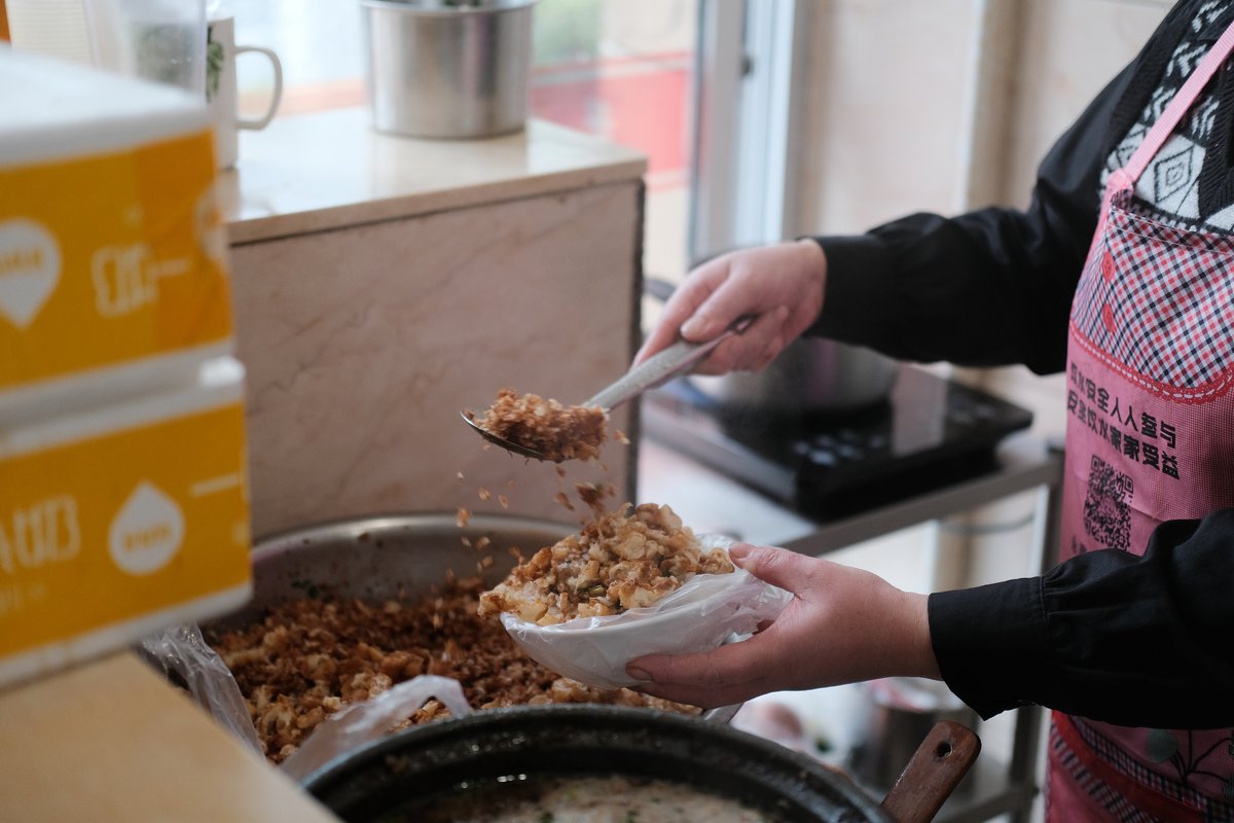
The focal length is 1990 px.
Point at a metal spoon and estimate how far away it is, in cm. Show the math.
Location: (631, 382)
Edge pixels: (488, 440), (753, 320)
Apparent size = √((753 - 488)² + (440 - 320)²) = 291 px
Actual size ≈ 20.9 cm
Distance = focal length · actual size / apparent size = 1990 · 20.9 / 291 = 142.9 cm
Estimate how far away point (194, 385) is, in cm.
91.4
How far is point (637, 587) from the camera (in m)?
1.226
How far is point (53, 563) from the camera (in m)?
0.898
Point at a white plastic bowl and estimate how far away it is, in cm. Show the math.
Location: (652, 627)
Edge pixels: (531, 656), (790, 595)
Apparent size = √((790 - 531)² + (656 - 595)²) = 266 px
Actual size ≈ 16.3 cm
Distance = focal length · actual size / apparent size = 1990 · 16.3 / 266 = 121.9 cm
